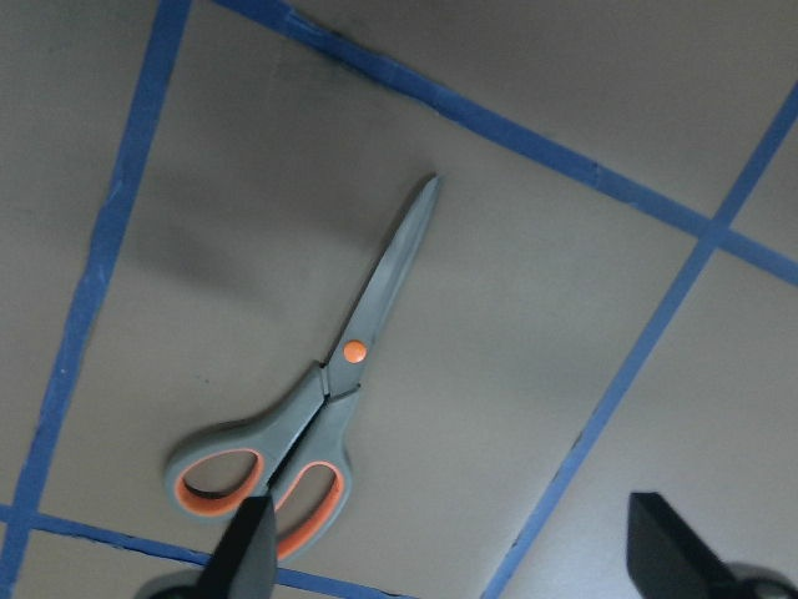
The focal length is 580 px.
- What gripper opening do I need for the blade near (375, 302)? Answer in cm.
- 1.3 cm
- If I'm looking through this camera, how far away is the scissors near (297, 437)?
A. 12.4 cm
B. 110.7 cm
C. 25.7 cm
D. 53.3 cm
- C
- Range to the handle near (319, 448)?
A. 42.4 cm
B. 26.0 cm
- B
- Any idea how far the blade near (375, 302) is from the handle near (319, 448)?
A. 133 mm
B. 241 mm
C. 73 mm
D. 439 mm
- C
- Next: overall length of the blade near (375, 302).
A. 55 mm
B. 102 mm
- B
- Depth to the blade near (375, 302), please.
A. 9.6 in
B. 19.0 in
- A
